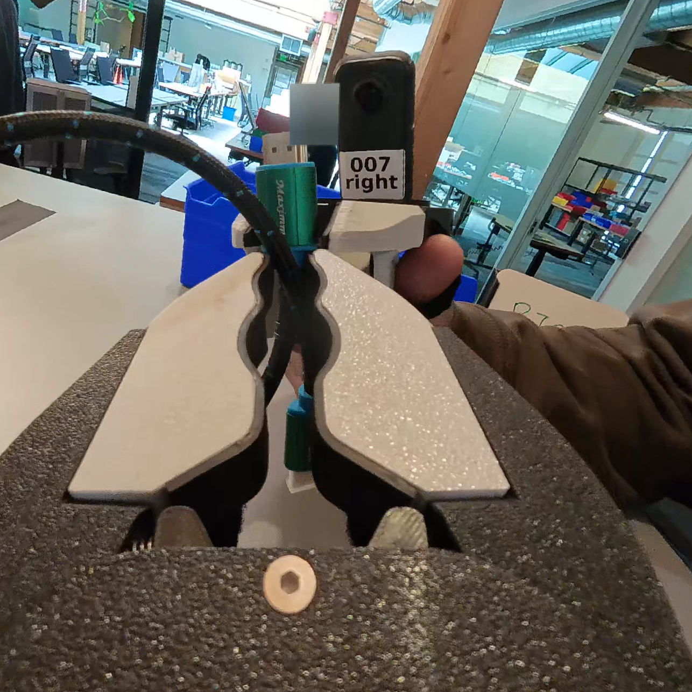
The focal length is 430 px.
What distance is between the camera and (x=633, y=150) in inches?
169.92

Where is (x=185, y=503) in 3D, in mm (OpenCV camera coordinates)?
(-25, 23, 65)

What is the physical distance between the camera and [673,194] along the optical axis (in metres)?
2.125

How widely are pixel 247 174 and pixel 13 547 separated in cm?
56.4

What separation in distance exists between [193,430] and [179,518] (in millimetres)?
15

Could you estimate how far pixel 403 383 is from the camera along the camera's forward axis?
0.085 metres

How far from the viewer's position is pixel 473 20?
1445 millimetres

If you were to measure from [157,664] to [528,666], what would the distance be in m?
0.037

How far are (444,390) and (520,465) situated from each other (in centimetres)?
1.7

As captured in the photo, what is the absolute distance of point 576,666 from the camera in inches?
2.03

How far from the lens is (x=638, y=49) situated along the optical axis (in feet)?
14.254

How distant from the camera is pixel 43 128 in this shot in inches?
3.39

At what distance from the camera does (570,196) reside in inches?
175.03

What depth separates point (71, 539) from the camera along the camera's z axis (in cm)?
5.7

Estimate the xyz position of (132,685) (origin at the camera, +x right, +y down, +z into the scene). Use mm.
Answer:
(-22, 33, 45)

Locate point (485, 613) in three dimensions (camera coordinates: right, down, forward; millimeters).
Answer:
(14, 28, 54)
